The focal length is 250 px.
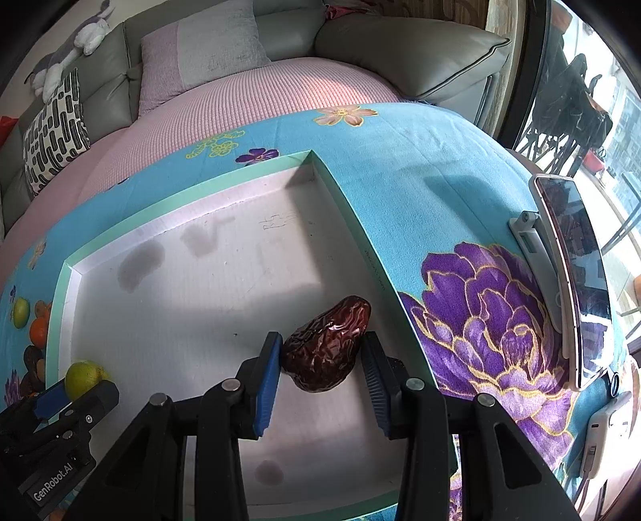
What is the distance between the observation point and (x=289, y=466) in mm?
104

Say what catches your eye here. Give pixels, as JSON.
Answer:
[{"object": "phone", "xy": [571, 255]}]

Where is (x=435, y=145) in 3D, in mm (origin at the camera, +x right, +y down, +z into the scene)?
(130, -146, 226)

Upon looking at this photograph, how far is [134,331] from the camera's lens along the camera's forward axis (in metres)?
0.148

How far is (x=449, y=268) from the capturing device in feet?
0.494

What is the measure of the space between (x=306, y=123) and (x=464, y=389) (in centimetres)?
31.7

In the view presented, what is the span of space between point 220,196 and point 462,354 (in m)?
0.216

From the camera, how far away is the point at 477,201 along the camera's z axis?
0.180m

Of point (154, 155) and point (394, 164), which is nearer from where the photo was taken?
point (394, 164)

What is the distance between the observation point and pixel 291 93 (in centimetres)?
33.5

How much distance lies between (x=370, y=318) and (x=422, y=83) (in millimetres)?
434

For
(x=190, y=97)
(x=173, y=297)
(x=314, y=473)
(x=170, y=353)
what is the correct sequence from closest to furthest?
(x=314, y=473) < (x=170, y=353) < (x=173, y=297) < (x=190, y=97)

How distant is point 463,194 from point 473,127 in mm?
191

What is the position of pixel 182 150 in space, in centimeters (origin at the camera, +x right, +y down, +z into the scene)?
(-19.4, -17.7, 27.6)

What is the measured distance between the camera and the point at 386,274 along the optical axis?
12.3 cm

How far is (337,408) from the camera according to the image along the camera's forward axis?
119 mm

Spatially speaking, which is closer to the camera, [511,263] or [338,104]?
[511,263]

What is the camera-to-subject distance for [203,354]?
138 millimetres
